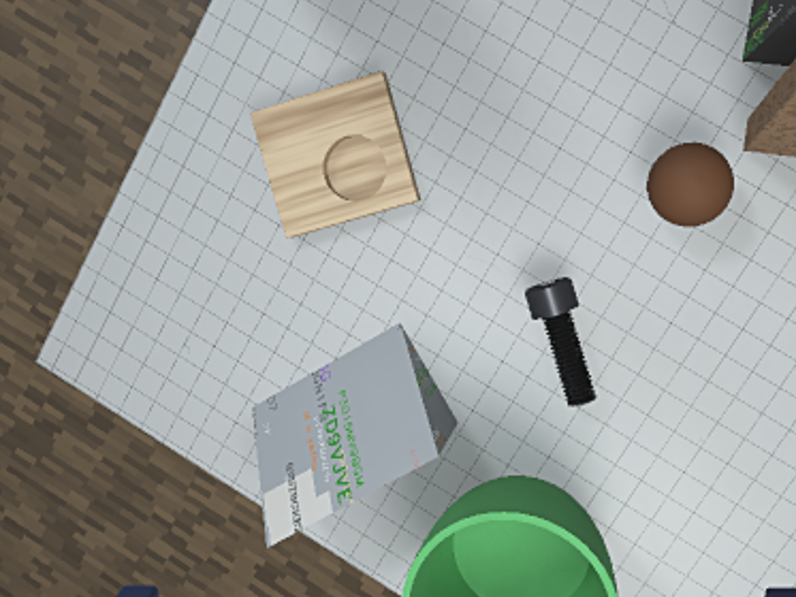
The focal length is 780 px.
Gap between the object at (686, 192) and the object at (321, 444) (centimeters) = 14.3 cm
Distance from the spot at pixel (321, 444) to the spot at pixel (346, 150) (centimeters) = 15.4 cm
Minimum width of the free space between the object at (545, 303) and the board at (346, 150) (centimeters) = 7.2 cm
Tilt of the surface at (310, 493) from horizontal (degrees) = 44°
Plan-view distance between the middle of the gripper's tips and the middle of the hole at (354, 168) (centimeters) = 12.8 cm
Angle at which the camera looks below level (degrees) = 75°
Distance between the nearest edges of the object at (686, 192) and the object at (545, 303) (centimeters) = 5.2 cm
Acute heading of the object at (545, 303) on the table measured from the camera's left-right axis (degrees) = 72°
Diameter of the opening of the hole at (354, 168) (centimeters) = 3.4 cm
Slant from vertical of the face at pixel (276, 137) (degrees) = 90°
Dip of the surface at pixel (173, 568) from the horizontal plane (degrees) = 0°
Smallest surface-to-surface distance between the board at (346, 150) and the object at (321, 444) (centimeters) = 5.9 cm
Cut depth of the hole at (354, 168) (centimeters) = 0.7 cm
